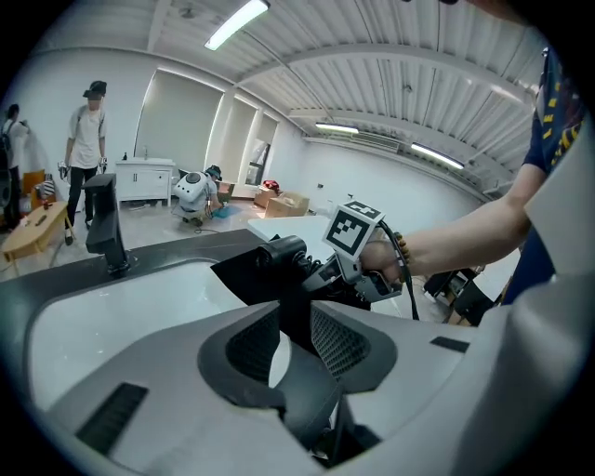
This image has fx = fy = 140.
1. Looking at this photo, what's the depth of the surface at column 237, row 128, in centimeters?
Maybe 289 centimetres.
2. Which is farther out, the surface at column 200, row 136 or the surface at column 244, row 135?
The surface at column 244, row 135 is more distant.
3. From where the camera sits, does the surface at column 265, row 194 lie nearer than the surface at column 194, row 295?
No
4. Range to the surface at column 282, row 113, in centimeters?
It's about 331 centimetres away.
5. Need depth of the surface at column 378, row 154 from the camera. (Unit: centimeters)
It's 345 centimetres away.
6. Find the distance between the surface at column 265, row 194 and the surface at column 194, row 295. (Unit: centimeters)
My estimate is 364 centimetres.
